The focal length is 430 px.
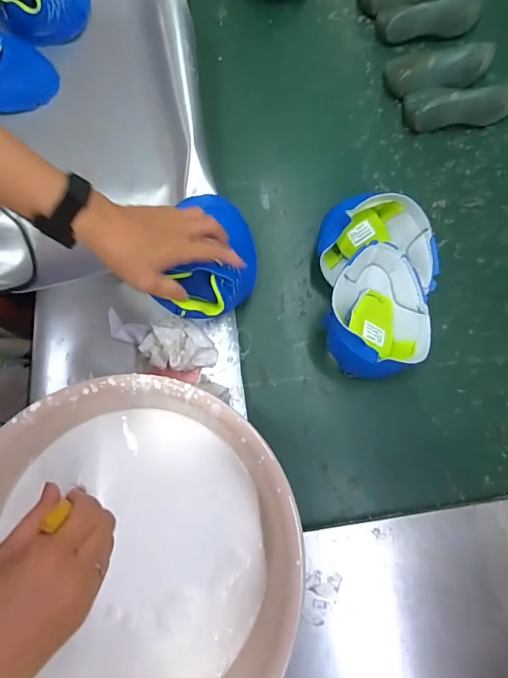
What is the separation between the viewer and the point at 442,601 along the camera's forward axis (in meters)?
0.502

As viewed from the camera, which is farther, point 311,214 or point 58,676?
point 311,214

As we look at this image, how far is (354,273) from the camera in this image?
545mm

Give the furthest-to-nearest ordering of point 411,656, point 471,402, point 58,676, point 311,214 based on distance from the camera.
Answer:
point 311,214 > point 471,402 > point 411,656 > point 58,676

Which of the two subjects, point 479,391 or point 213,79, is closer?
point 479,391

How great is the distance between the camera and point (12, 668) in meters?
0.292

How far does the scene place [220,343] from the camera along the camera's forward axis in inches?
21.80

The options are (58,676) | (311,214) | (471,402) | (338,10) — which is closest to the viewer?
(58,676)

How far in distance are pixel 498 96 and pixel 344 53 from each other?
0.271 m

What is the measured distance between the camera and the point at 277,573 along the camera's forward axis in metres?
0.397

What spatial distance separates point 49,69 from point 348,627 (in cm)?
85.0

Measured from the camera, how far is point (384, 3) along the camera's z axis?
72.8 centimetres

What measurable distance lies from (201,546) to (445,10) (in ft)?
2.908

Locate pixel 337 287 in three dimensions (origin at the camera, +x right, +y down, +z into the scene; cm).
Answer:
(10.0, -6.6, 51.4)

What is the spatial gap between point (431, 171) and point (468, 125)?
11.4 cm

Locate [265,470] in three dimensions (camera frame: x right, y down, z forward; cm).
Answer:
(1.0, 11.5, 40.5)

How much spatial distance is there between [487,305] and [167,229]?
0.459 meters

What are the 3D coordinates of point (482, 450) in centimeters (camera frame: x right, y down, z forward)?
(28.6, 13.5, 55.8)

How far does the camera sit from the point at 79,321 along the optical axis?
551 mm

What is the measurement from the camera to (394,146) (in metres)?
0.673

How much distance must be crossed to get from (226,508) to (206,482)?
0.032 metres

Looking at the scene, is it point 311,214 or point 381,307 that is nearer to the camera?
point 381,307

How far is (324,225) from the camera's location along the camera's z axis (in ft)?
1.858
